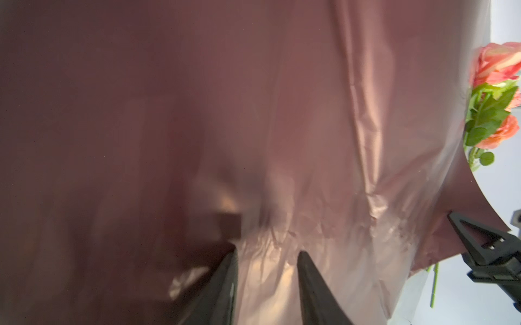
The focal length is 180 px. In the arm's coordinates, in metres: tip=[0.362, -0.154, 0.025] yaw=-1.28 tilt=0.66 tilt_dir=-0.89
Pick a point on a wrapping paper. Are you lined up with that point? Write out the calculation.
Wrapping paper: at (201, 126)
Where the gripper would land if lowered straight down: (246, 248)
Gap right in the picture ≈ -0.021 m
Gap up in the picture ≈ 0.066 m
Picture right, in the arm's axes = (cos(yaw), sin(yaw)) = (cos(-1.28), sin(-1.28)) = (0.287, -0.958)
Picture up, in the arm's axes = (-sin(yaw), cos(yaw)) = (0.958, 0.287)
Move = gap right × picture right + gap up × picture up = -0.021 × (0.287, -0.958) + 0.066 × (0.958, 0.287) = (0.057, 0.039) m
Target = tip + move = (0.362, -0.154) + (0.057, 0.039) = (0.419, -0.115) m
Distance to move = √(0.057² + 0.039²) = 0.069 m
Lined up (within 0.02 m)? 0.069 ≥ 0.02, so no
